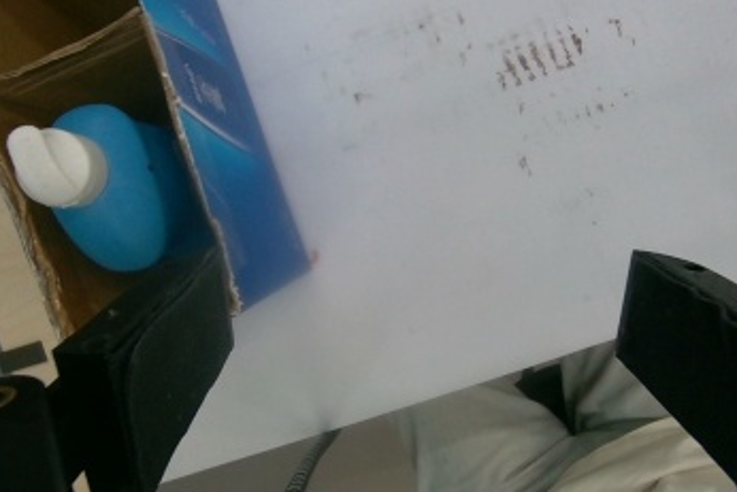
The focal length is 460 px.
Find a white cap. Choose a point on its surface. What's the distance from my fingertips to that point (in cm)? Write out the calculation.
Where the fingertips would meet: at (416, 267), depth ≈ 11.4 cm
White cap: at (58, 158), depth ≈ 18.9 cm
Forward = object depth - fingertip depth = 18.9 - 11.4 = 7.5 cm
Right of the fingertips ≈ -14.1 cm
Down from the fingertips ≈ -4.0 cm
Distance = √(forward² + right² + down²) = √(7.5² + (-14.1)² + (-4.0)²) = 16.5 cm
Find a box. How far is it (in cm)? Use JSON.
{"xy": [56, 24], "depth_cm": 31.9}
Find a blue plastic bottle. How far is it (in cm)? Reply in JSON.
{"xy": [96, 165], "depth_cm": 20.0}
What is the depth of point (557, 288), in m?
0.38
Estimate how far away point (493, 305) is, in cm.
38.3
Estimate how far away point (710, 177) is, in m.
0.37
